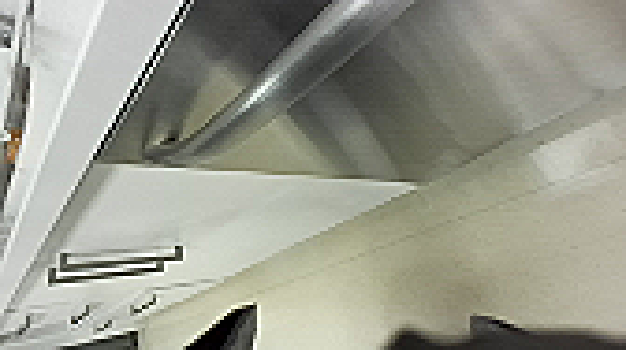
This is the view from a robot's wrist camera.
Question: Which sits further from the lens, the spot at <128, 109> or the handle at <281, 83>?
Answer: The spot at <128, 109>

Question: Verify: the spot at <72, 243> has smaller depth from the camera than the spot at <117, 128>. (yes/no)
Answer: No

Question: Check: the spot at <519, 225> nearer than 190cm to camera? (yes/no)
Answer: Yes

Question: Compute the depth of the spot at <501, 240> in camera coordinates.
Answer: Roughly 80.7cm

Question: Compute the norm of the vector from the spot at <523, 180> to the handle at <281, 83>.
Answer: Roughly 77.9cm

